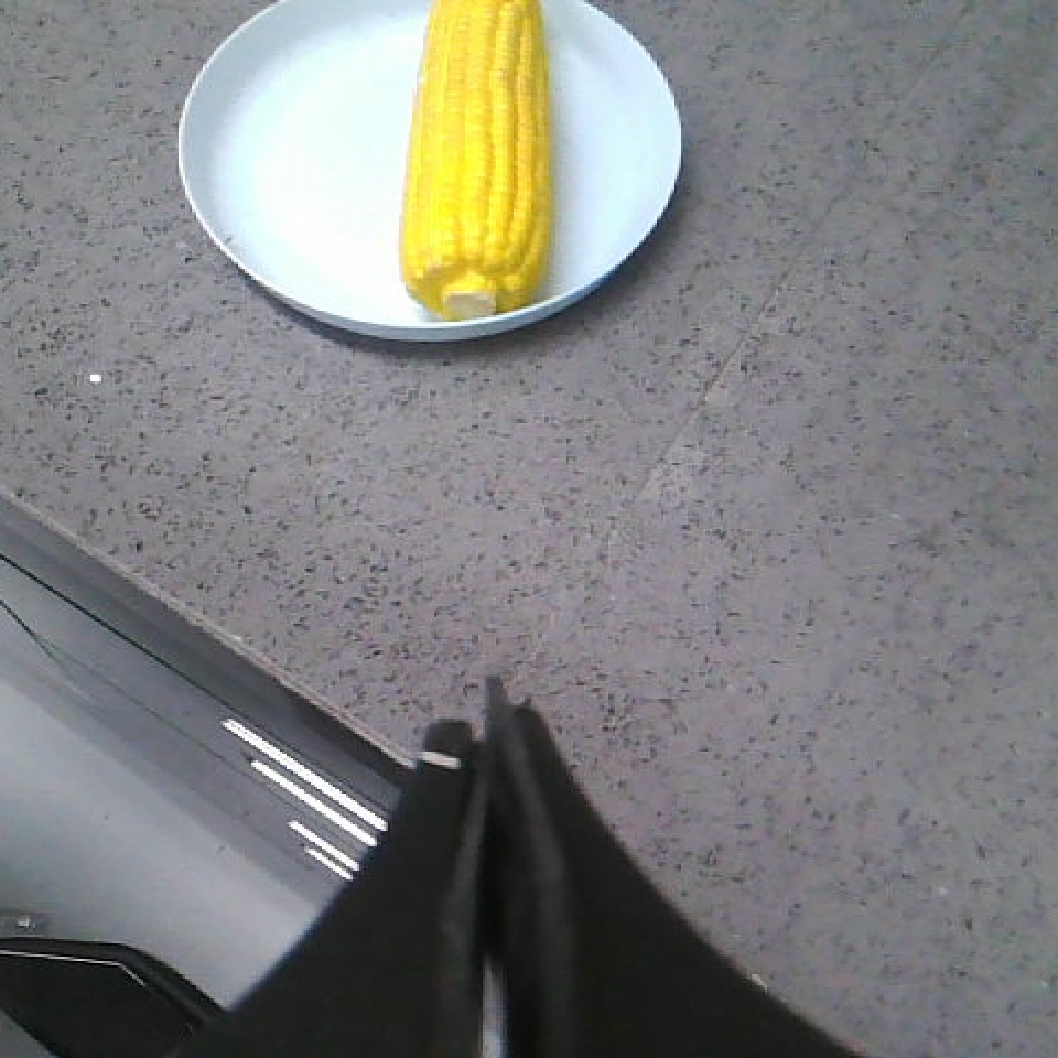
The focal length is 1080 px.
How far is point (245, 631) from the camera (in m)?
0.328
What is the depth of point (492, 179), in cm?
35.5
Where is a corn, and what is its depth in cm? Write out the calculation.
Location: (474, 221)
Edges: (408, 159), (549, 159)
Size in pixels = 549 − 408 = 141 px
Real size ≈ 4.8 cm
Distance = focal length × real size / size in pixels = 1080 × 4.8 / 141 = 36.8 cm
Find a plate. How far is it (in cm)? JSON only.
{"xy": [294, 126], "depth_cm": 42.5}
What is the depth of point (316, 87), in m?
0.436
